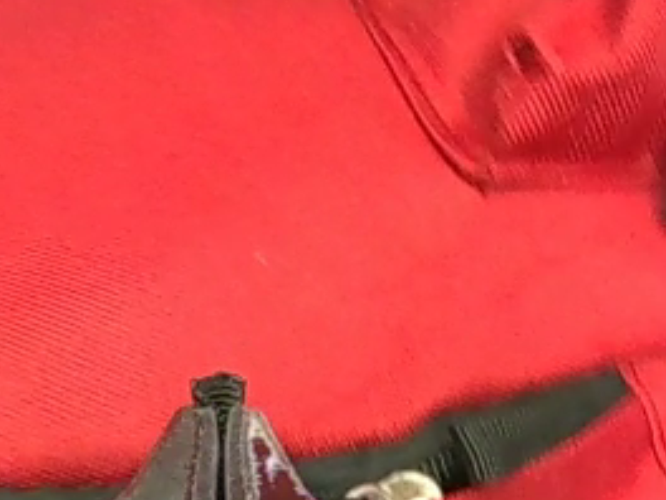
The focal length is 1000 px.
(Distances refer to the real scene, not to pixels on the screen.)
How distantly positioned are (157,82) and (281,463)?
0.14m

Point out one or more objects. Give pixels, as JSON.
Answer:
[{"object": "metal ring", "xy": [404, 496]}]

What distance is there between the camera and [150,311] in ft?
0.69

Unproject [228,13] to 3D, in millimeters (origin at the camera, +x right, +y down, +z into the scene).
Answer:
(-27, -59, 250)

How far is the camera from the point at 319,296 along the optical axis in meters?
0.22

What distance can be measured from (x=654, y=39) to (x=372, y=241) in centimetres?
7.5

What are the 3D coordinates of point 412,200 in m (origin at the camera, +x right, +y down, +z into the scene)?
(0.018, -0.011, 0.233)

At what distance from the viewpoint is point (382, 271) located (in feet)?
0.73

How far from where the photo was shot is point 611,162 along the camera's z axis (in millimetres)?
242

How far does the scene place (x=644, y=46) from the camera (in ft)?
0.74

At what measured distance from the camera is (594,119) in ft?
0.76

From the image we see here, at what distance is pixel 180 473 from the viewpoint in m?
0.11

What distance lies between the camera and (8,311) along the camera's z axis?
8.07 inches

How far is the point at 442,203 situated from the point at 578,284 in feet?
0.12
